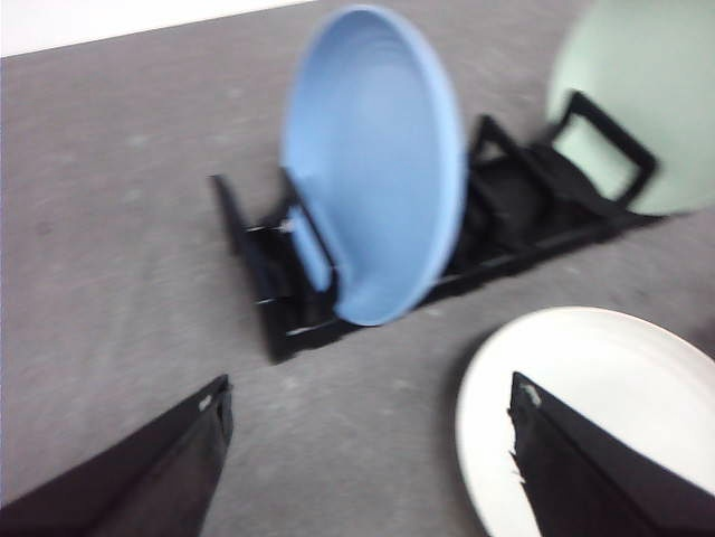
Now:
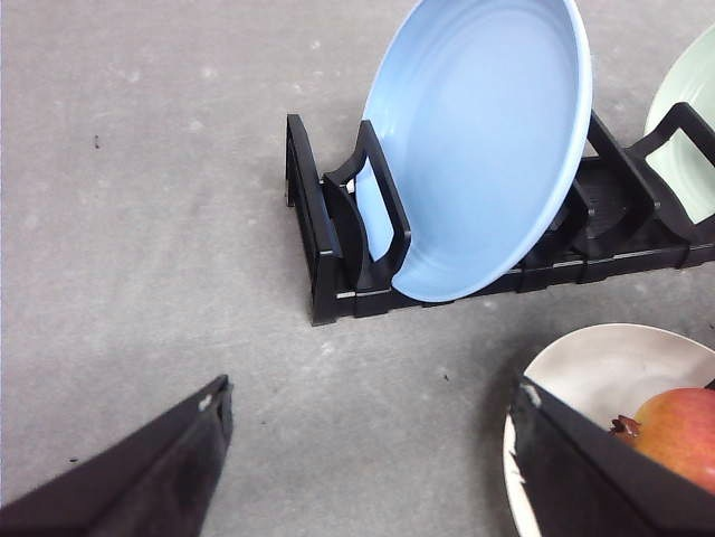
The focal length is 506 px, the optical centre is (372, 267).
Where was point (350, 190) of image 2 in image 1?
[284, 231]
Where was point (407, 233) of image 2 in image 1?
[336, 267]
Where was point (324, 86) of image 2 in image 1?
[251, 131]
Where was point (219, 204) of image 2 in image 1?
[168, 266]
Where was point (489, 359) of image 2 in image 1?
[440, 362]
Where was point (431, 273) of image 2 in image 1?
[371, 297]
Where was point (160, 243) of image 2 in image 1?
[118, 315]
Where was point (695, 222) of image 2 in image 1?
[608, 196]
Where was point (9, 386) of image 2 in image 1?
[2, 478]
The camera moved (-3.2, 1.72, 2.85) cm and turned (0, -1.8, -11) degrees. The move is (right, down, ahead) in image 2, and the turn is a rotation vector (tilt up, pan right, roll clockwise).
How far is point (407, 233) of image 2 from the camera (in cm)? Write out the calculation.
Same point in image 1: (336, 267)
Lens distortion: small
Without the rotation = (336, 267) rotated by (0, 1.8, 11) degrees = (353, 262)
Disparity in x = 353 - 407 = -54 px
Pixels from centre = 353 - 372 = -19 px
Depth = (focal length · move right - pixels from centre · move ahead) / disparity = (506 · (-3.2) - (-19) · 2.85) / (-54) = (-1619.2 - (-54.15)) / (-54) = -1565.05 / (-54) = 29.0 cm
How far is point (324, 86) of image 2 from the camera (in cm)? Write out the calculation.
Same point in image 1: (251, 131)
Lens distortion: small
Without the rotation = (251, 131) rotated by (0, 1.8, 11) degrees = (295, 113)
Disparity in x = 295 - 324 = -29 px
Pixels from centre = 295 - 372 = -77 px
Depth = (focal length · move right - pixels from centre · move ahead) / disparity = (506 · (-3.2) - (-77) · 2.85) / (-29) = (-1619.2 - (-219.45)) / (-29) = -1399.75 / (-29) = 48.3 cm
